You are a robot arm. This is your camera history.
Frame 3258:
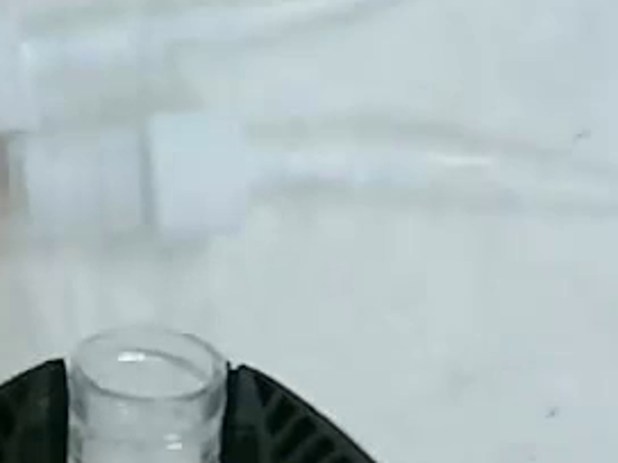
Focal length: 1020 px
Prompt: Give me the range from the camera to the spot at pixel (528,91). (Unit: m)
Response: 0.216

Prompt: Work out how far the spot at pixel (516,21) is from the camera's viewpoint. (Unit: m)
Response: 0.216

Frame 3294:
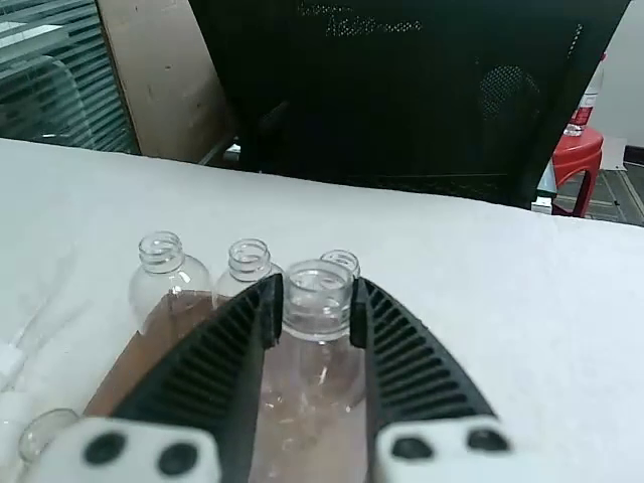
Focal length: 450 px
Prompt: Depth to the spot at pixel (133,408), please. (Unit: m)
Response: 0.085

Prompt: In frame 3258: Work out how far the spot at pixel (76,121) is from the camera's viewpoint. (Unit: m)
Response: 0.192

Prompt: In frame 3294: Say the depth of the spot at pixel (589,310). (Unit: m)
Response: 0.363

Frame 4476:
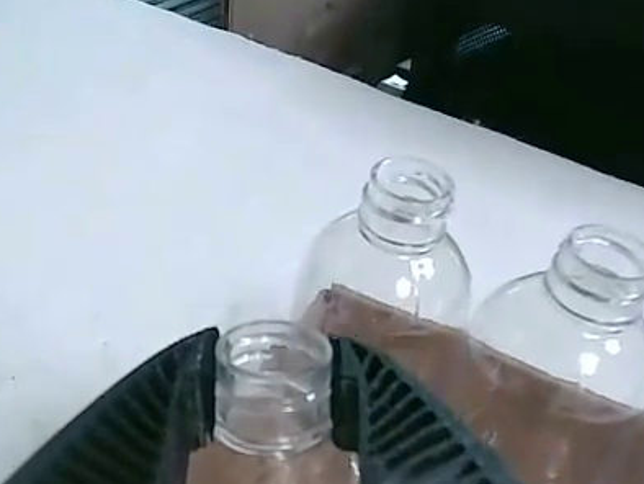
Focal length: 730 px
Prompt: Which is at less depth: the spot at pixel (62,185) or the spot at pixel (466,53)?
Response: spot at pixel (62,185)

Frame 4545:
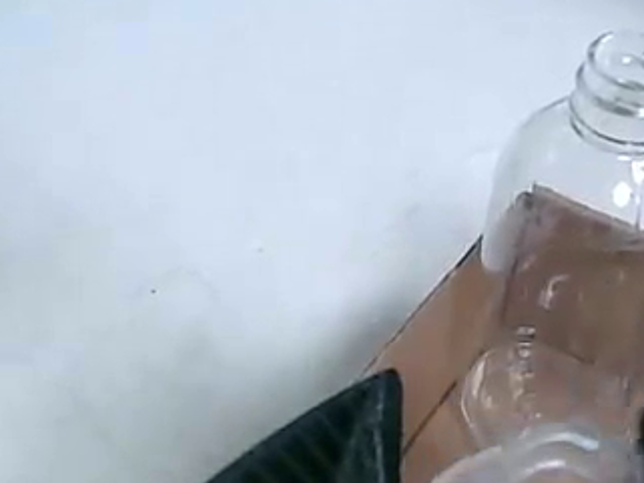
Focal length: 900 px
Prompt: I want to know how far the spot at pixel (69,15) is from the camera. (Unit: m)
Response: 0.367

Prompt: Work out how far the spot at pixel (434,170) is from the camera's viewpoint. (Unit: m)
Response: 0.312

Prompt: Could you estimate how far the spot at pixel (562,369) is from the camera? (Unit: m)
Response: 0.239

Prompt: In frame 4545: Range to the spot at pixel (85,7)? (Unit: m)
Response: 0.371

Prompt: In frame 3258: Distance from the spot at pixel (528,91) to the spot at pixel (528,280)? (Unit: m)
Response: 0.038

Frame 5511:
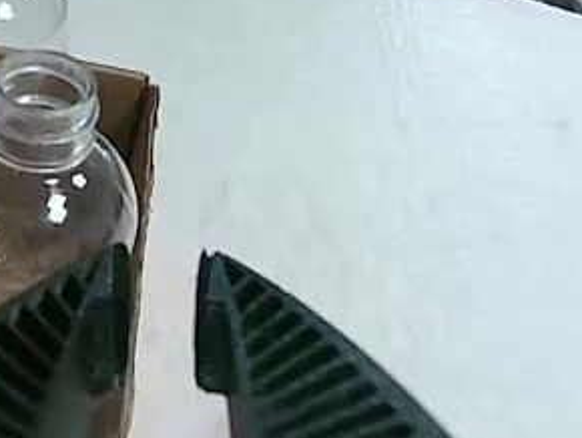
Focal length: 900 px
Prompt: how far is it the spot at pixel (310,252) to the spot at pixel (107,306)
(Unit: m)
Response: 0.184

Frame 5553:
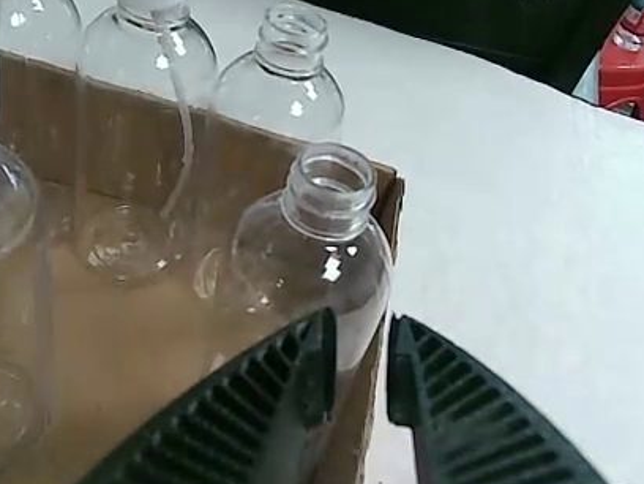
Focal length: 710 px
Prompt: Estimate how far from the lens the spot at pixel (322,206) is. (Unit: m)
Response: 0.146

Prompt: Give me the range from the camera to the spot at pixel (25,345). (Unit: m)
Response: 0.192

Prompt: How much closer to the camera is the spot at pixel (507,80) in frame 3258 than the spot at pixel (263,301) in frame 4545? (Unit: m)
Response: 0.053

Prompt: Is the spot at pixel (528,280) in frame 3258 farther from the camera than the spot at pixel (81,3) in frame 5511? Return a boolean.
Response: False

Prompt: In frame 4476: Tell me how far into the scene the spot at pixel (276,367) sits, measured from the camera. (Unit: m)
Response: 0.140

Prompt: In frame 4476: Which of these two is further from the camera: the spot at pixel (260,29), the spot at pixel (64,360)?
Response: spot at pixel (260,29)

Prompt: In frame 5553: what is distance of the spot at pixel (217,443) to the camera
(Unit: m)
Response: 0.100

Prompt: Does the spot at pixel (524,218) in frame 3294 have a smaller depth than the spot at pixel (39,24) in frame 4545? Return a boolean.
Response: False

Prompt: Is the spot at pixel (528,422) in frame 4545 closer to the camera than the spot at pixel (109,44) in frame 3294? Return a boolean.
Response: True

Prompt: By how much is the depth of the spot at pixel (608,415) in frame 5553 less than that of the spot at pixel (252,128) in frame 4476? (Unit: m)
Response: 0.150

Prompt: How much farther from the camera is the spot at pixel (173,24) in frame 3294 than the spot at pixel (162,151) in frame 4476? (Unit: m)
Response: 0.802

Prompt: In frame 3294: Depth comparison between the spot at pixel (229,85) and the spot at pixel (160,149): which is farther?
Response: spot at pixel (160,149)

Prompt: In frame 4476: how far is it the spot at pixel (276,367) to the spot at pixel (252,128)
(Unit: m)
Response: 0.289

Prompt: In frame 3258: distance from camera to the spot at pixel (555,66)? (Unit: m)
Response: 0.218

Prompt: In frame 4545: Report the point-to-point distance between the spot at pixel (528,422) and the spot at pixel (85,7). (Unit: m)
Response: 0.243

